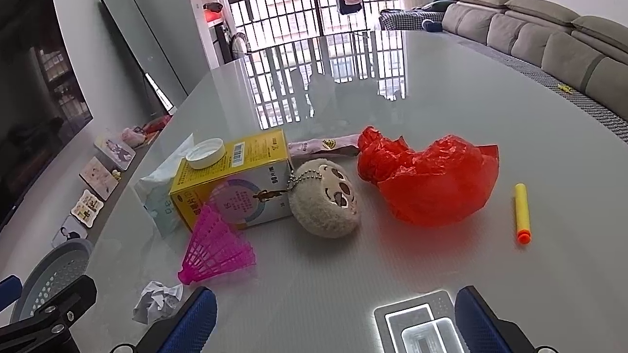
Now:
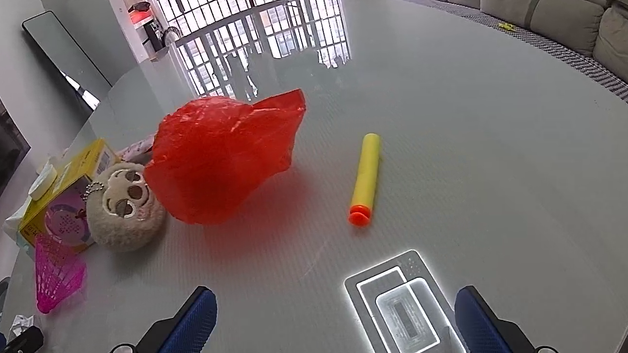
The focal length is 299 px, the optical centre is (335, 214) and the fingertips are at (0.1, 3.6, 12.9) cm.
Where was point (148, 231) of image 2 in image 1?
[355, 224]
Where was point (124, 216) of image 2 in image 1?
[341, 206]
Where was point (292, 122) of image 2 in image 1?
[496, 169]
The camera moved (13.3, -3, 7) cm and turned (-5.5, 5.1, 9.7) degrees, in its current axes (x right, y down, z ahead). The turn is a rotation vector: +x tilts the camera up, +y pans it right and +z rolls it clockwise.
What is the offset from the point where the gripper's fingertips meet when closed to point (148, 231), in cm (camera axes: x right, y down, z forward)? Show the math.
Same point in image 1: (355, 224)
Lens distortion: too large to triangulate
Estimated depth ≈ 19.0 cm
Right of the camera ≈ -13.9 cm
Down from the camera ≈ 1.2 cm
Offset = (right, down, depth) − fingertips = (-13.9, 1.2, 19.0) − (0.1, 3.6, 12.9) = (-14.0, -2.4, 6.1) cm
Between the fingers? no
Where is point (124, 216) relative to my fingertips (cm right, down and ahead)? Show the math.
Same point in image 1: (341, 206)
Lens distortion: too large to triangulate
Estimated depth ≈ 17.7 cm
Right of the camera ≈ -15.3 cm
Down from the camera ≈ 0.1 cm
Offset = (right, down, depth) − fingertips = (-15.3, 0.1, 17.7) − (0.1, 3.6, 12.9) = (-15.4, -3.5, 4.8) cm
Between the fingers? no
